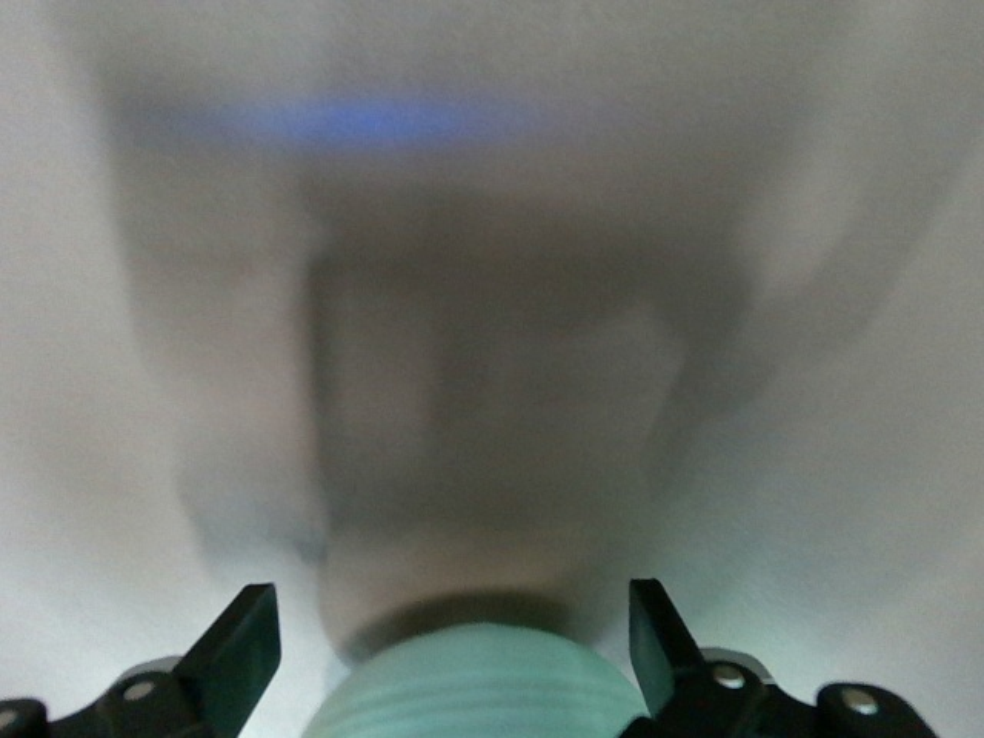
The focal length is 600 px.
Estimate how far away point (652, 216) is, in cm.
11.1
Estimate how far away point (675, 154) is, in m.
0.104
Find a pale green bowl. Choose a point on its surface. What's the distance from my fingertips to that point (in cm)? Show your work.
Where the fingertips would meet: pixel (456, 588), depth ≈ 16.4 cm
Pale green bowl: pixel (483, 680), depth ≈ 14.6 cm
Forward = object depth - fingertip depth = 14.6 - 16.4 = -1.8 cm
Right of the fingertips ≈ 0.8 cm
Down from the fingertips ≈ 1.7 cm
Total distance = sqrt(forward^2 + right^2 + down^2) = sqrt((-1.8)^2 + 0.8^2 + 1.7^2) = 2.6 cm
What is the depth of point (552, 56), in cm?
9.3
